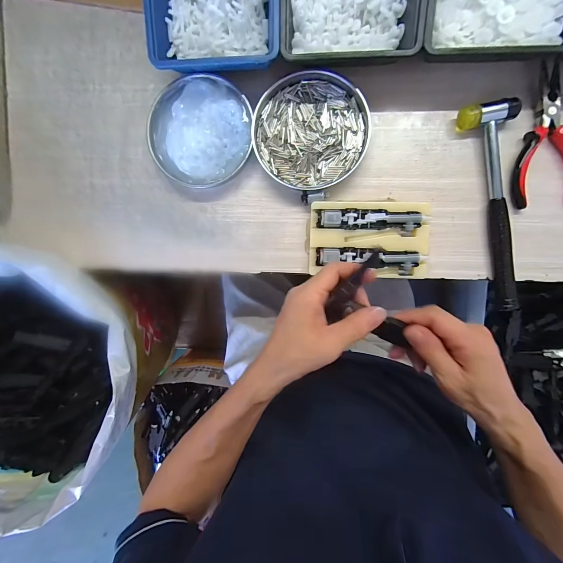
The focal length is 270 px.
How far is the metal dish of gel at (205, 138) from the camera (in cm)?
34.1
